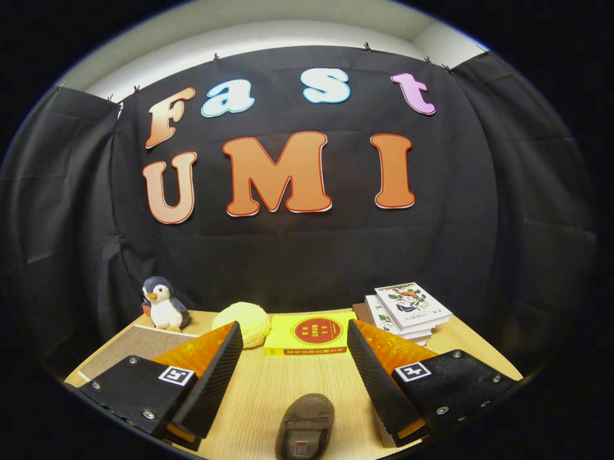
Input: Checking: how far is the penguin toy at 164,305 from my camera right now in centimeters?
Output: 51.0
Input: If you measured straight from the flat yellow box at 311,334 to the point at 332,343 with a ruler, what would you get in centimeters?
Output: 6.8
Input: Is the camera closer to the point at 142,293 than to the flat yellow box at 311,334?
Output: no
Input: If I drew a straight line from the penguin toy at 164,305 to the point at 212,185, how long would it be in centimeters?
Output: 50.1
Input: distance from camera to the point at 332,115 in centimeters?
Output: 63.5
